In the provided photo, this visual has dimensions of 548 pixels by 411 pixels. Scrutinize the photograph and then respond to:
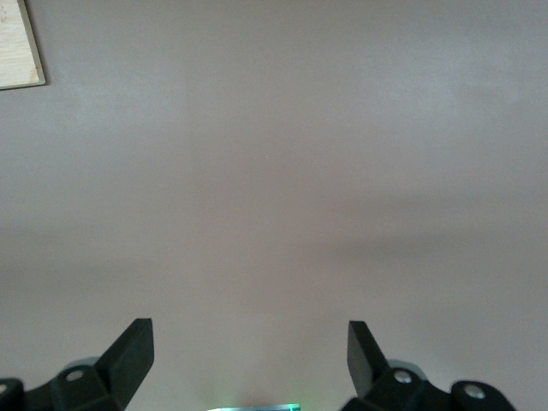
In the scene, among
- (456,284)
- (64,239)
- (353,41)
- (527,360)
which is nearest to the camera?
(353,41)

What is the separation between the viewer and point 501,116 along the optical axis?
572 mm

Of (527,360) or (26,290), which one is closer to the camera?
(26,290)

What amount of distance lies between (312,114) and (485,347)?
0.59 meters

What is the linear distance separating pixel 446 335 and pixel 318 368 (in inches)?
10.59

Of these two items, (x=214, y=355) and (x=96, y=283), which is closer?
(x=96, y=283)

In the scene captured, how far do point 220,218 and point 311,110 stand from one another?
245 mm

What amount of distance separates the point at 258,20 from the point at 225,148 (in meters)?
0.21

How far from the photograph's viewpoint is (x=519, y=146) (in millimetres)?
586

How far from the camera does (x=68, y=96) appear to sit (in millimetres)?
534

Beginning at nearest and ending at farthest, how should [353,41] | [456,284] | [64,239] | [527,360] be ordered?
[353,41]
[64,239]
[456,284]
[527,360]

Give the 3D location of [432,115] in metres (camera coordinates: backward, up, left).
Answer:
(-0.567, 0.158, -0.270)

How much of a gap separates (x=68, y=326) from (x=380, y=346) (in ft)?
2.00

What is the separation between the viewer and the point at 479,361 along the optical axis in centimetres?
68.3

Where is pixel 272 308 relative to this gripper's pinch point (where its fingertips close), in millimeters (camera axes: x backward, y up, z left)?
(-471, -135, -4)

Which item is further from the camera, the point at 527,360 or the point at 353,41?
the point at 527,360

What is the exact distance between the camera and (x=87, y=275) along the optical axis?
603 millimetres

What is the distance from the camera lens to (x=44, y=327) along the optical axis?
62.1 centimetres

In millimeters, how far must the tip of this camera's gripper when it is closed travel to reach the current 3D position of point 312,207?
441

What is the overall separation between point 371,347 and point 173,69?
533 mm

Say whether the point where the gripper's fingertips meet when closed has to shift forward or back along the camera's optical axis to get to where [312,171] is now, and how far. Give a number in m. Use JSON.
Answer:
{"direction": "forward", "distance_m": 0.416}

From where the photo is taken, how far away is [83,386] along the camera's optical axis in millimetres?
100

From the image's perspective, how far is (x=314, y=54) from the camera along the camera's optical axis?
0.54 m

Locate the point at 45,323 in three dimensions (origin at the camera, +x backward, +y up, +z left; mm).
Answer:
(-620, -220, 435)

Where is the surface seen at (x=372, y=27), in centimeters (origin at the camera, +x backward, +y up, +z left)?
(-53.1, 28.9, -15.6)

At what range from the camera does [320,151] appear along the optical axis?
573 mm

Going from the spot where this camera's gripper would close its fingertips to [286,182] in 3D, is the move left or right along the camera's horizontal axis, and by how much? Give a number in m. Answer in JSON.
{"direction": "right", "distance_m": 0.029}
